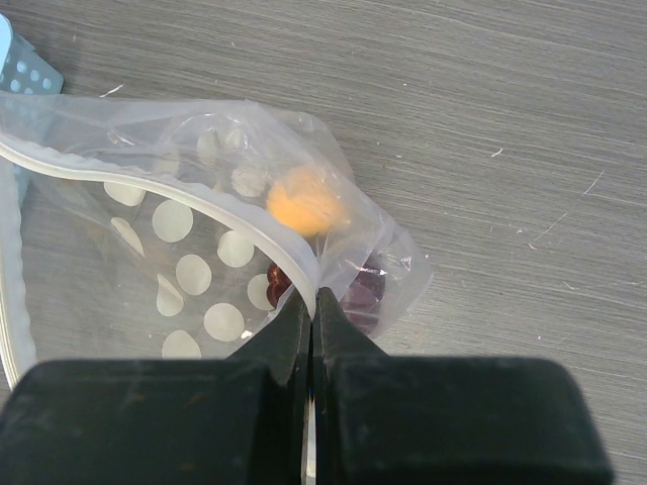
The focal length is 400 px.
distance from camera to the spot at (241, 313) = 35.0 cm
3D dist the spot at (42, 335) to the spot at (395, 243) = 31.6 cm
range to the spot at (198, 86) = 34.4 cm
